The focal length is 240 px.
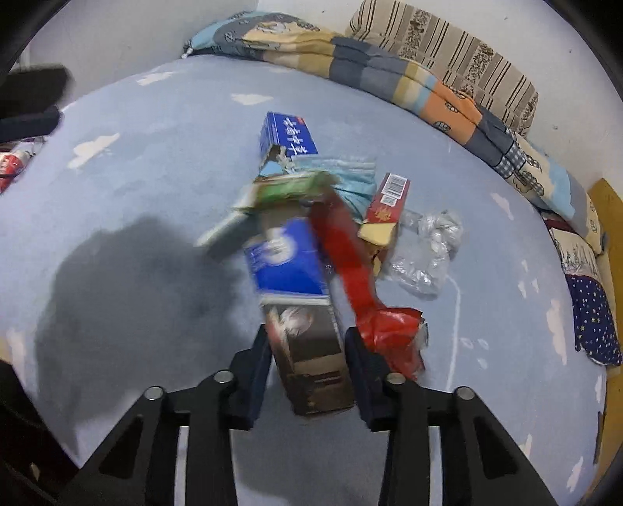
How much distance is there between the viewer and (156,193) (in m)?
0.192

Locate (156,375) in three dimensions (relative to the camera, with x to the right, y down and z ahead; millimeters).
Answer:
(-96, 69, 119)

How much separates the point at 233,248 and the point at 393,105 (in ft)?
2.180

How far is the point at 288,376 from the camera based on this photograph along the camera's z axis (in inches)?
3.82

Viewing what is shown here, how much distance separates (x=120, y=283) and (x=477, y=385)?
12.50 inches

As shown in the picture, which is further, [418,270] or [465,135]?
[465,135]

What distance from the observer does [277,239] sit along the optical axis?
0.110m

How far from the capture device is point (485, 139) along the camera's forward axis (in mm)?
477

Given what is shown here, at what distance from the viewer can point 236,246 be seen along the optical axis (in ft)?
0.602

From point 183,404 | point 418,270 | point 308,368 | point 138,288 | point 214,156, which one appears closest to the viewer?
point 183,404

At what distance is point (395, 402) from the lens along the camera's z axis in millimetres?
66

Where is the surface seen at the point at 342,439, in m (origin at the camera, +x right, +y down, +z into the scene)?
(0.023, 0.113, 0.126)

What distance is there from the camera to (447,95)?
0.460 meters

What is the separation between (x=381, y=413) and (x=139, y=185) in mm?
270

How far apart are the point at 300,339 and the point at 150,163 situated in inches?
10.12

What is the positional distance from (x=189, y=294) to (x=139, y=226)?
0.280ft

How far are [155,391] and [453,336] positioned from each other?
224 mm

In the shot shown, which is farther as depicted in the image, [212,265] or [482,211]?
[482,211]

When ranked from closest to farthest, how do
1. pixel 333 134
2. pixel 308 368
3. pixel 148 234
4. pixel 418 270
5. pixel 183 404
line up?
pixel 183 404
pixel 308 368
pixel 148 234
pixel 418 270
pixel 333 134

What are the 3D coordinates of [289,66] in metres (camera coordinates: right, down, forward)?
(-0.055, -0.650, 0.568)

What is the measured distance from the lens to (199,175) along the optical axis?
0.215 m

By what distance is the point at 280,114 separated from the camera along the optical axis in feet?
0.807
